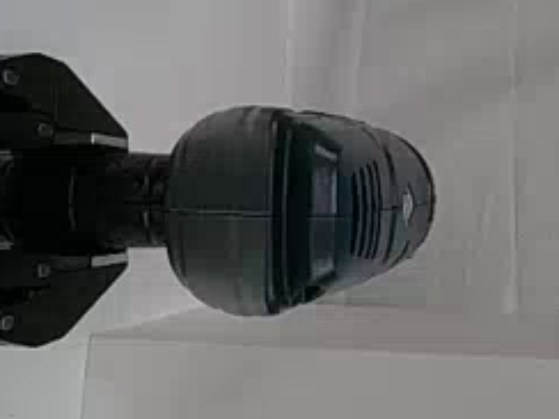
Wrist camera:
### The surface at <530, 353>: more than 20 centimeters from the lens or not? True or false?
True

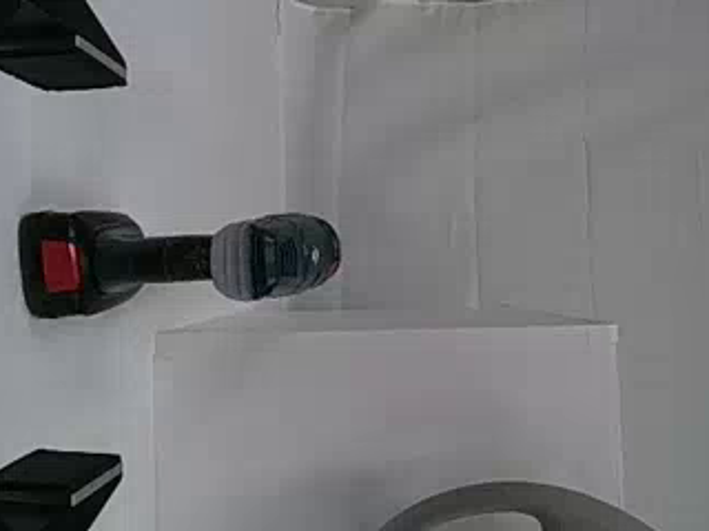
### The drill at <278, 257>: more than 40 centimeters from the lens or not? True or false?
False

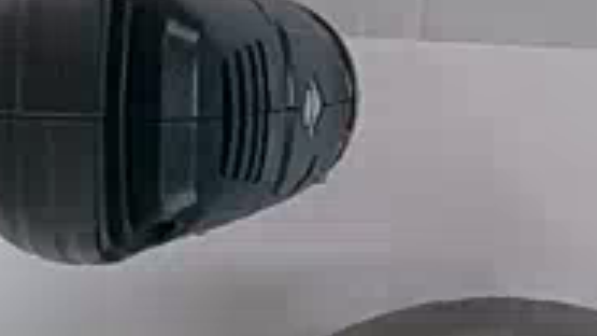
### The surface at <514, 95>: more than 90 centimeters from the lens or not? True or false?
False

